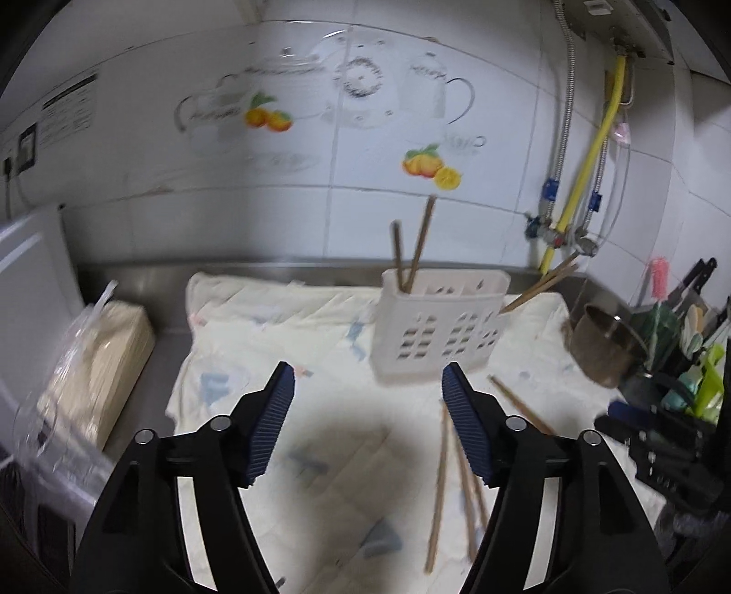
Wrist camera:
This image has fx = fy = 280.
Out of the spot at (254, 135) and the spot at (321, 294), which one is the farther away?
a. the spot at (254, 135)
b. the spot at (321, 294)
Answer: b
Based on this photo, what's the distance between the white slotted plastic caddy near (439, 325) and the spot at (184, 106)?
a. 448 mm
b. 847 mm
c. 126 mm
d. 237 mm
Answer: a
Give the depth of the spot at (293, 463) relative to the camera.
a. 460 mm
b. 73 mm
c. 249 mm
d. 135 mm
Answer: c
